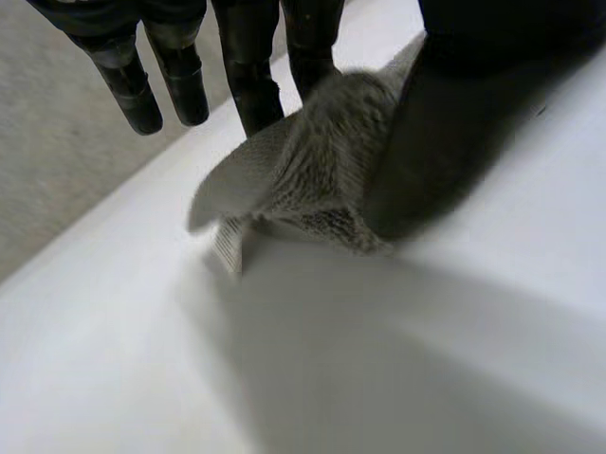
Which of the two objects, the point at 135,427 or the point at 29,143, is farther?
the point at 29,143

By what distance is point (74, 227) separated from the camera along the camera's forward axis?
1.823 ft

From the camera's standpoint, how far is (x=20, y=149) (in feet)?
1.732

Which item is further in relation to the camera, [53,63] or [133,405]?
[53,63]

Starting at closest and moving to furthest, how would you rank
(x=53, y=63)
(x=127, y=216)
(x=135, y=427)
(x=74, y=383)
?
(x=135, y=427) < (x=74, y=383) < (x=127, y=216) < (x=53, y=63)

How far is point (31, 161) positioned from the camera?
1.764ft

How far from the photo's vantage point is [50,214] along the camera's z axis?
0.563m

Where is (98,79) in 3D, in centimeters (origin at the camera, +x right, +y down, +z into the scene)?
(-31.2, -22.6, 56.4)

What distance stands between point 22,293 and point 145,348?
0.265 meters

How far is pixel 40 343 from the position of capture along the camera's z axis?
11.73 inches

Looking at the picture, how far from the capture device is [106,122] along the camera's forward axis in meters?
0.582

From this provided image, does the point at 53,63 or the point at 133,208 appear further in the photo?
the point at 53,63

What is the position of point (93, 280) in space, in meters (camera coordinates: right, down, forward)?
(-0.193, 0.049, 0.340)

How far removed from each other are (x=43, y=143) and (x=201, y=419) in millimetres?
535

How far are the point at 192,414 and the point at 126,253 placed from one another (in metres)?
0.211

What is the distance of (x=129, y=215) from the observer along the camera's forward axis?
43.5 cm

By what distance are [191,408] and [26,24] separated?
1.919ft

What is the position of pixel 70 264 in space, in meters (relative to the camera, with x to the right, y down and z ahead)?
(-0.253, 0.041, 0.403)

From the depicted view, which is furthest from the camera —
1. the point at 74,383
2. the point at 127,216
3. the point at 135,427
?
the point at 127,216

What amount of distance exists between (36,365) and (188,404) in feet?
0.544

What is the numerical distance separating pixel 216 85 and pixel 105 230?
13.93 inches

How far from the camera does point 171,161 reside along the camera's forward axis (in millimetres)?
537

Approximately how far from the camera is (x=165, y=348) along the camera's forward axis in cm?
22.7
